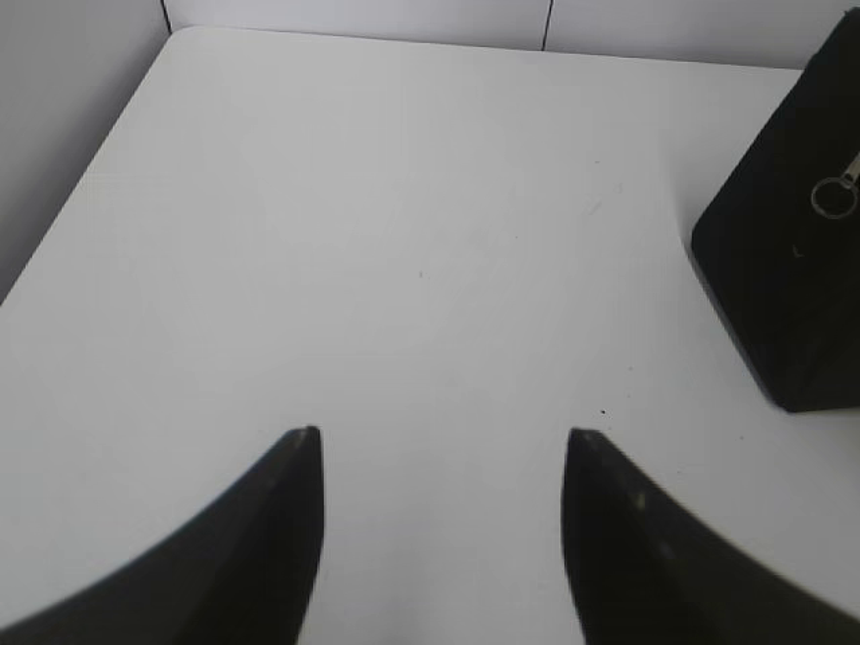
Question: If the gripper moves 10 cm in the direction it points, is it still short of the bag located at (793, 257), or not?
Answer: yes

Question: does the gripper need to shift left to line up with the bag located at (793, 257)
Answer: no

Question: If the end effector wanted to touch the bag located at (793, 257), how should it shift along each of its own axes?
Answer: right 20.3 cm, down 3.7 cm and forward 26.9 cm

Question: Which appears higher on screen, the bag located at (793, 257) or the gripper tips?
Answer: the bag located at (793, 257)

